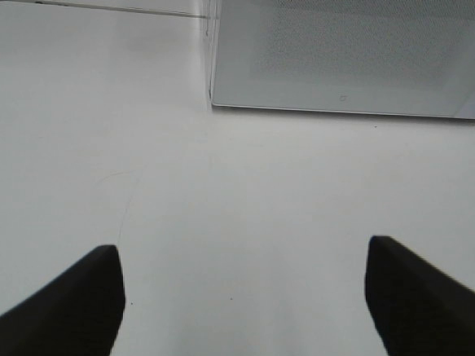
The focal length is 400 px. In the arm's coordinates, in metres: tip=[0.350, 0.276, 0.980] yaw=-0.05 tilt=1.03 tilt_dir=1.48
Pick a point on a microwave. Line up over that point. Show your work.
Microwave: at (353, 57)
Spot straight below the gripper: below the picture
Gap right in the picture ≈ 0.143 m
Gap up in the picture ≈ 0.358 m
Picture right, in the arm's axes = (cos(yaw), sin(yaw)) = (cos(-0.05), sin(-0.05)) = (0.999, -0.050)
Picture up, in the arm's axes = (-sin(yaw), cos(yaw)) = (0.050, 0.999)
Move = gap right × picture right + gap up × picture up = 0.143 × (0.999, -0.050) + 0.358 × (0.050, 0.999) = (0.161, 0.350) m
Goal = tip + move = (0.350, 0.276) + (0.161, 0.350) = (0.511, 0.626) m
Distance to move = √(0.161² + 0.350²) = 0.385 m
Lined up already (within 0.02 m)? 0.385 ≥ 0.02, so no
